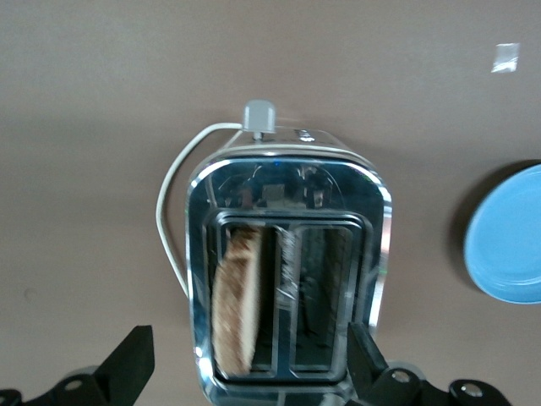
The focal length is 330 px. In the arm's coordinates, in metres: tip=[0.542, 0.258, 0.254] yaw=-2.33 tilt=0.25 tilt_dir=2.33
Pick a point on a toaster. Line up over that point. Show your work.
Toaster: pixel (293, 183)
Spot straight below the gripper: (260, 253)
Gap right in the image ≈ 0.025 m
Gap up in the image ≈ 0.052 m
Image right, in the arm's axes = (cos(yaw), sin(yaw)) = (cos(-2.33), sin(-2.33)) = (-0.688, -0.725)
Image up, in the arm's axes = (-sin(yaw), cos(yaw)) = (0.725, -0.688)
Move = gap right × image right + gap up × image up = 0.025 × (-0.688, -0.725) + 0.052 × (0.725, -0.688) = (0.020, -0.054) m
Target = tip + move = (0.542, 0.258) + (0.020, -0.054) = (0.562, 0.204) m
Length of the move = √(0.020² + (-0.054)²) = 0.058 m
Already lined up (within 0.02 m)? 0.058 ≥ 0.02, so no
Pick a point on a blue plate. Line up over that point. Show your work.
Blue plate: pixel (502, 247)
Spot straight below the gripper: (260, 253)
Gap right in the image ≈ 0.312 m
Gap up in the image ≈ -0.090 m
Image right, in the arm's axes = (cos(yaw), sin(yaw)) = (cos(-2.33), sin(-2.33)) = (-0.688, -0.725)
Image up, in the arm's axes = (-sin(yaw), cos(yaw)) = (0.725, -0.688)
Move = gap right × image right + gap up × image up = 0.312 × (-0.688, -0.725) + (-0.090) × (0.725, -0.688) = (-0.280, -0.164) m
Target = tip + move = (0.542, 0.258) + (-0.280, -0.164) = (0.262, 0.094) m
Length of the move = √((-0.280)² + (-0.164)²) = 0.324 m
Already lined up (within 0.02 m)? 0.324 ≥ 0.02, so no
